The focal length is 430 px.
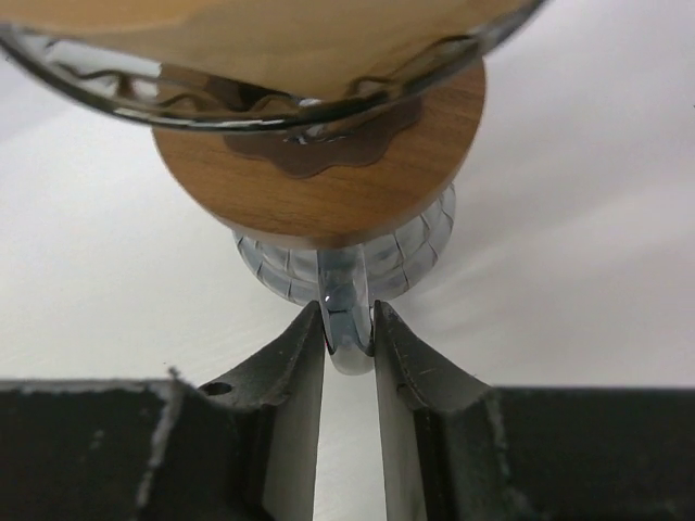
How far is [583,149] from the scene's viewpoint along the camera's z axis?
23.1 centimetres

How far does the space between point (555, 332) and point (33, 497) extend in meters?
0.213

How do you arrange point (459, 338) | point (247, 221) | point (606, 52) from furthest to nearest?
1. point (606, 52)
2. point (459, 338)
3. point (247, 221)

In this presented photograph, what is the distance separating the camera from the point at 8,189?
9.86 inches

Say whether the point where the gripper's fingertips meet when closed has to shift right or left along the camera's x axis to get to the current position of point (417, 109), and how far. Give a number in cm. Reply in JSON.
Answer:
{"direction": "right", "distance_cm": 1.9}

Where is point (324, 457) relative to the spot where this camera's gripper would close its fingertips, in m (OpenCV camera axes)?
(-0.012, 0.073, 0.046)

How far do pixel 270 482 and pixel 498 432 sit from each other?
0.127ft

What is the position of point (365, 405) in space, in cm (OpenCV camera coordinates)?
(0.6, 6.7, 20.1)

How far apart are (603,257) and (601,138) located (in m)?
0.070

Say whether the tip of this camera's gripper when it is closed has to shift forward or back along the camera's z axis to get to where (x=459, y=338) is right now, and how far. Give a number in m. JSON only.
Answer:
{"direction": "forward", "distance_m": 0.057}

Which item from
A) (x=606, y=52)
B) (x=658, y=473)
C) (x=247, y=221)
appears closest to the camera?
(x=658, y=473)

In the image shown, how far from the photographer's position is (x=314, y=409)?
107 mm

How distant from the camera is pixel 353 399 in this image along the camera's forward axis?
202 millimetres

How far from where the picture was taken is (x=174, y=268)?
0.747 ft

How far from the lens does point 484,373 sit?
0.201m

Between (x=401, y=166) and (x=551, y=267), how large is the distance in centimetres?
13.3

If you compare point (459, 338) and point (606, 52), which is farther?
point (606, 52)

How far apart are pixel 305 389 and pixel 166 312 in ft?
0.514

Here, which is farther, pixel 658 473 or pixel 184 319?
pixel 184 319

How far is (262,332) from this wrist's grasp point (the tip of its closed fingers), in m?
0.080

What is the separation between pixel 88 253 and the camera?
0.768 feet

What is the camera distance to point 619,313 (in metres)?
0.205

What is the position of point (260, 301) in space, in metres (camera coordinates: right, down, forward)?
(-0.047, 0.019, 0.219)

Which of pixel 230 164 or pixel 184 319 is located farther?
pixel 184 319

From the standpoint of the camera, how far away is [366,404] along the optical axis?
0.201 m

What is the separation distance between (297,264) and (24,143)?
205mm

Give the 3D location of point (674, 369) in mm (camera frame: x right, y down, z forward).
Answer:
(150, 49, 195)
